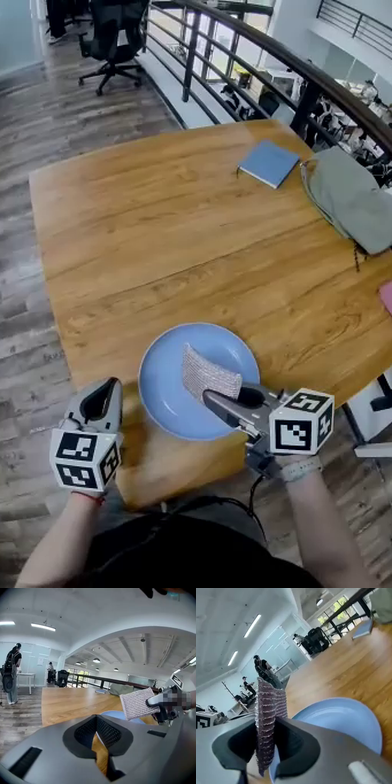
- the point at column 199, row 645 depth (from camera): 1.4 metres
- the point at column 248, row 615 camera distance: 2.3 metres
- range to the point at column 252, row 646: 3.5 metres
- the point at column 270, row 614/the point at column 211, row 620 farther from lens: the point at column 270, row 614
